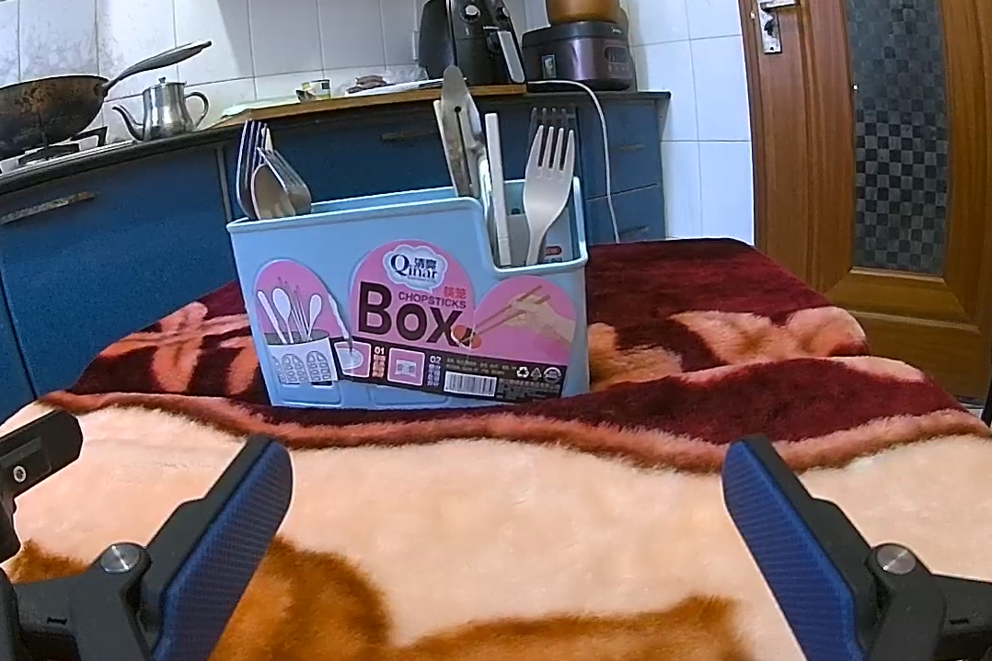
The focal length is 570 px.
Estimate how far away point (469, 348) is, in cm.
28.0
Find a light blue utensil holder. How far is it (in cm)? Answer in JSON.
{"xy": [330, 241], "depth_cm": 27.0}
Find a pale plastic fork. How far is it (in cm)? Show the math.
Position in the image: (550, 158)
Opposite edges: (541, 250), (554, 126)
Span in pixels = sqrt((554 - 541)^2 + (250 - 126)^2) = 125 px
Real span: about 7.1 cm
Depth = focal length * real span / span in pixels = 570 * 7.1 / 125 = 32.4 cm
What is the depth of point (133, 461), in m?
0.237
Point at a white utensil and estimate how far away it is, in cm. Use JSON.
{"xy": [494, 133], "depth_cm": 31.3}
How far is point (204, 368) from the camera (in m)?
0.361
